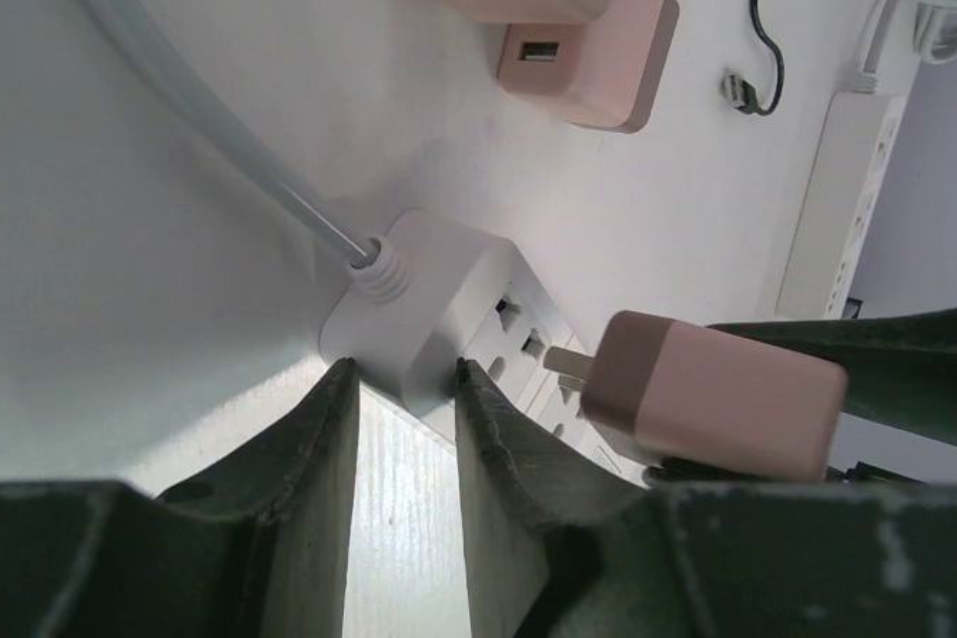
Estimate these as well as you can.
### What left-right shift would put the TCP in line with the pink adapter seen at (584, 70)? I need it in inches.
right 2 inches

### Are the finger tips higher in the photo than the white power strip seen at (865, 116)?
no

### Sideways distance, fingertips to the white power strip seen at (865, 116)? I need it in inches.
right 11 inches

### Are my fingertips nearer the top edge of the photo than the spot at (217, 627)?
yes

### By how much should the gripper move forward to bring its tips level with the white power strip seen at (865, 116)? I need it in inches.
10 inches

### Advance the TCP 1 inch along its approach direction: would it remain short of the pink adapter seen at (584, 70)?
yes

